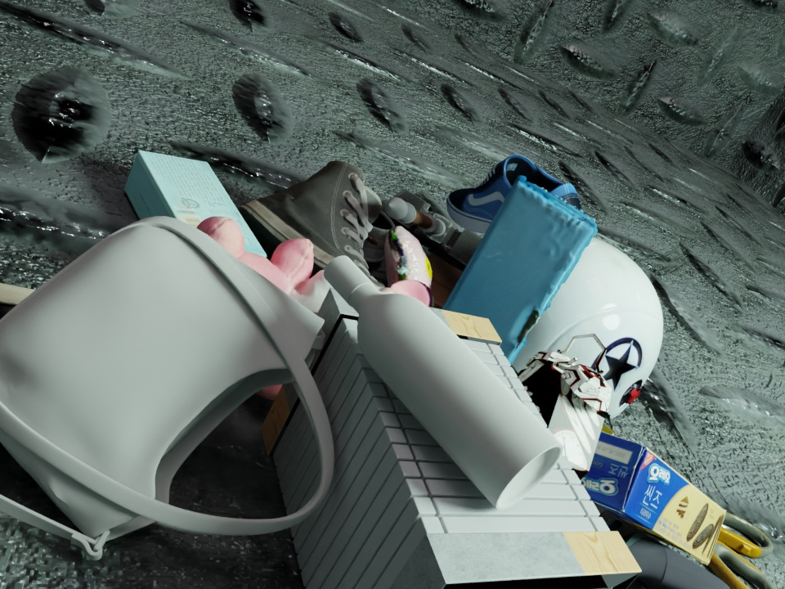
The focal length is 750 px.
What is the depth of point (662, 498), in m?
0.630
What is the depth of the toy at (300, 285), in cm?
64.0
